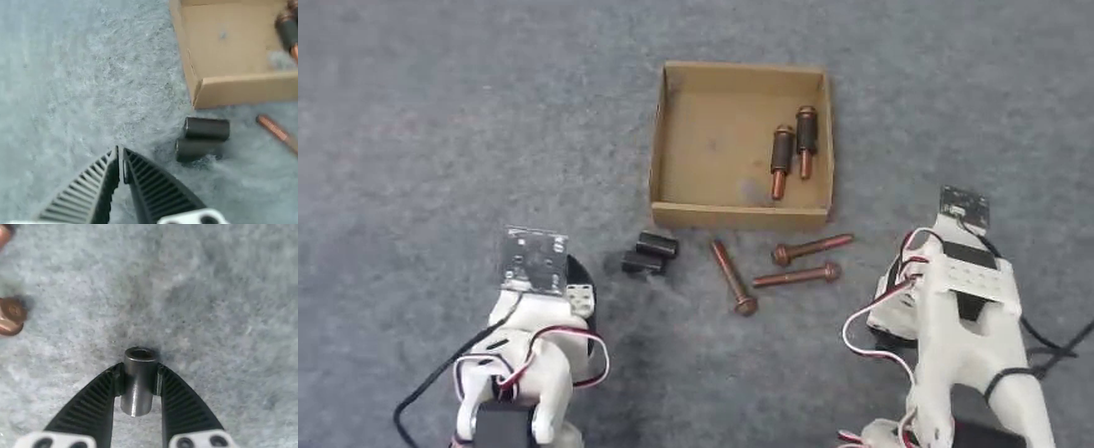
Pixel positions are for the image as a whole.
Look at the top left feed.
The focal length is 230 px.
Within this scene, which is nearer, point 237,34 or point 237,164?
point 237,164

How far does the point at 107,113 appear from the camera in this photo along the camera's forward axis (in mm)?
188

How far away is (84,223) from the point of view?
7.5 centimetres

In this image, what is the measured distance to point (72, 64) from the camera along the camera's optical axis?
0.21m

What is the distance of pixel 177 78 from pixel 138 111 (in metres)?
0.04

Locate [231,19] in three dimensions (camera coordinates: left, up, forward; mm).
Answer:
(-84, 94, 239)

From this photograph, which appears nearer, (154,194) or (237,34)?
(154,194)

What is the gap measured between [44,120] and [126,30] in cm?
11.4

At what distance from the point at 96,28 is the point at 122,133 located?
0.375 feet

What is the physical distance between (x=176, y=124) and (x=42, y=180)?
0.11 meters

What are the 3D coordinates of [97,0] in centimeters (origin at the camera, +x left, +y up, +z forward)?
(5.4, 11.7, 24.2)

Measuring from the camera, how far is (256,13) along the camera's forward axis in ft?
0.79

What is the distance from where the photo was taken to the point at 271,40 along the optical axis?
8.94 inches

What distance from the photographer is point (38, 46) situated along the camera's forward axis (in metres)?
0.22

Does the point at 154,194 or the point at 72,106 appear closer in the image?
the point at 154,194

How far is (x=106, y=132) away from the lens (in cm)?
18.1

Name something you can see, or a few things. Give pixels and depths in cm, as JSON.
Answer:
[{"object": "box wall", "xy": [245, 88], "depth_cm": 17.2}]

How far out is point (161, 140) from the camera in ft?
0.58
